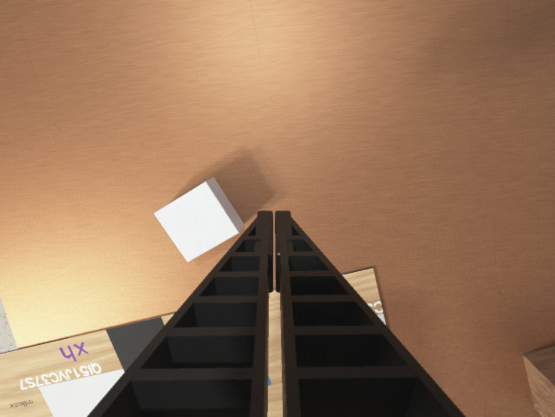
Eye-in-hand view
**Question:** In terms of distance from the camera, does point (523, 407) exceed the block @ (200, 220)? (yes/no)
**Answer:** Yes

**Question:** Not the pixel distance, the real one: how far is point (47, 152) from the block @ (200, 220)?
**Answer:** 129 millimeters

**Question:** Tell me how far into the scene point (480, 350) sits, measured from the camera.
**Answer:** 257 millimeters

